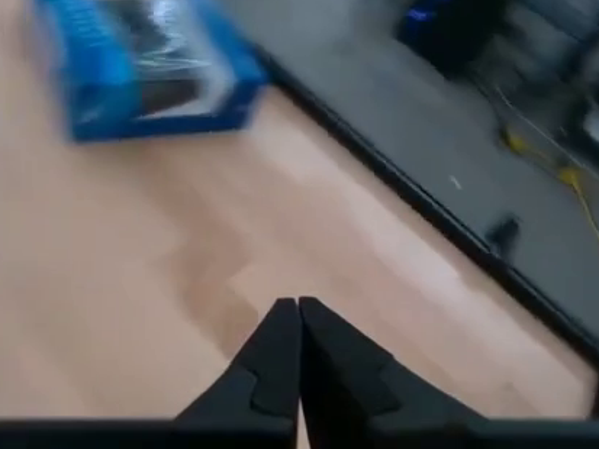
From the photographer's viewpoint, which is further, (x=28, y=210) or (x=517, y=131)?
(x=517, y=131)

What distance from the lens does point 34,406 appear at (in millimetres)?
269

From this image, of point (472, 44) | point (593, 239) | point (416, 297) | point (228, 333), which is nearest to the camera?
point (228, 333)

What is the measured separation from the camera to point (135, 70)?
39.0cm

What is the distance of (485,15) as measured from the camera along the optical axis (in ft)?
8.972

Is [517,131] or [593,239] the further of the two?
[517,131]

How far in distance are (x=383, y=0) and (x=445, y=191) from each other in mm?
1635

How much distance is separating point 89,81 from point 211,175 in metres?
0.135

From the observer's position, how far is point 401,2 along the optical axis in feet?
9.912

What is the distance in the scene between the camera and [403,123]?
244.6cm

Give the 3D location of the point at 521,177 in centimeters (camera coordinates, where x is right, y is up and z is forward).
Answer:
(117.8, 25.0, 263.3)

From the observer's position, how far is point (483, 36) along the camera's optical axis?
2788mm

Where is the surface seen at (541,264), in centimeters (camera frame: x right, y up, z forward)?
(108.9, -18.3, 222.4)

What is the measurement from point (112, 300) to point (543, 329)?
0.438 metres

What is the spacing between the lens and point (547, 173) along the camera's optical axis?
2787 mm

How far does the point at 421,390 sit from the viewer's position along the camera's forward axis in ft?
0.212

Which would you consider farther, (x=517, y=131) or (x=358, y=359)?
(x=517, y=131)

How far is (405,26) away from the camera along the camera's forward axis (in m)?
2.924

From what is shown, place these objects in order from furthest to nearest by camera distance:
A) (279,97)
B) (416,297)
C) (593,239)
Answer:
1. (593,239)
2. (279,97)
3. (416,297)

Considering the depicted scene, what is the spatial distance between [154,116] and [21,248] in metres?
0.173

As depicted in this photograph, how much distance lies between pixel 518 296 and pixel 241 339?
12.92 inches

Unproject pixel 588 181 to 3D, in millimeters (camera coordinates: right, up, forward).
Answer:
(1689, 249, 2924)

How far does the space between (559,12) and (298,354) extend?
330.5cm
